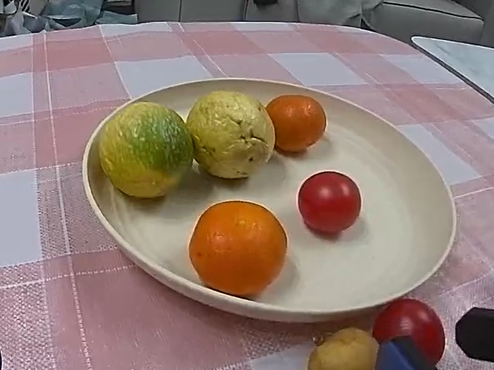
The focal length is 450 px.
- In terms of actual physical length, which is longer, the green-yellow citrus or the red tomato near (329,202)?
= green-yellow citrus
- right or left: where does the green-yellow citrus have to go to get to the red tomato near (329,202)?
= right
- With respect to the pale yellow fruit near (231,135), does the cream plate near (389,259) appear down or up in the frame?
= down
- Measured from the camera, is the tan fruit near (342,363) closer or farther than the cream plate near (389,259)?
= closer
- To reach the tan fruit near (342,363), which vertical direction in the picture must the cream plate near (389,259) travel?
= down
